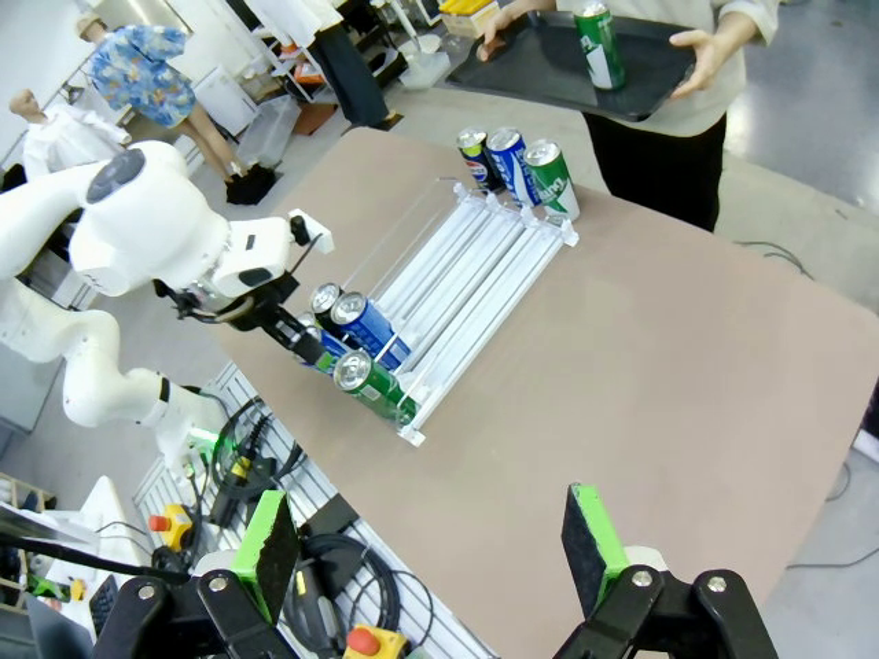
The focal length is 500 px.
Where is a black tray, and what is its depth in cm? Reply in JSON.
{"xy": [544, 74], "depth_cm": 69.3}
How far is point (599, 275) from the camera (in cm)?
66.0
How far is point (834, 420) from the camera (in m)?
0.439
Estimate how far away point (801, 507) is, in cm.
41.9
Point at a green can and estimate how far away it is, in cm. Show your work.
Pixel: (359, 376)
Edges: (365, 404), (388, 371)
Size in the image = √((388 - 365)² + (404 - 371)²) = 40 px
Real size ≈ 4.8 cm
Depth = focal length · real size / size in the image = 500 · 4.8 / 40 = 60.0 cm
